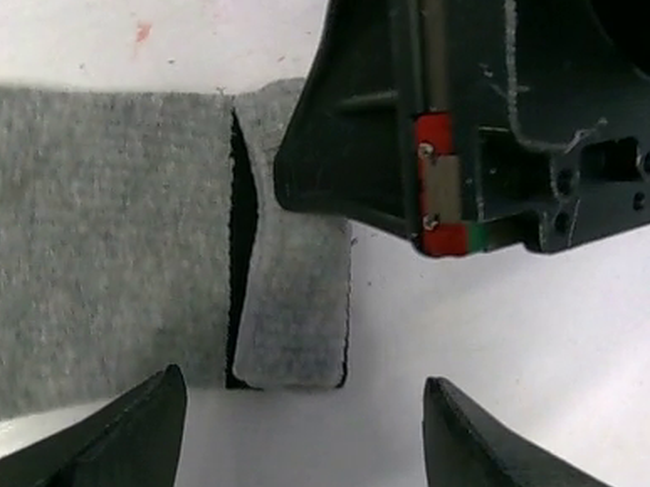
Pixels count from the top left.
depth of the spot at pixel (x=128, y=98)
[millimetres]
About 182 millimetres.
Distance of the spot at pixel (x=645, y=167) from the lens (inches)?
About 3.9 inches.
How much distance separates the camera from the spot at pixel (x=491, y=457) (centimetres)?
About 9.2 centimetres.
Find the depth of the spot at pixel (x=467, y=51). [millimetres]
About 83 millimetres.
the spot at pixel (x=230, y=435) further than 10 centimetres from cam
Yes.
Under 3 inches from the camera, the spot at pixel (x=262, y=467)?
No.
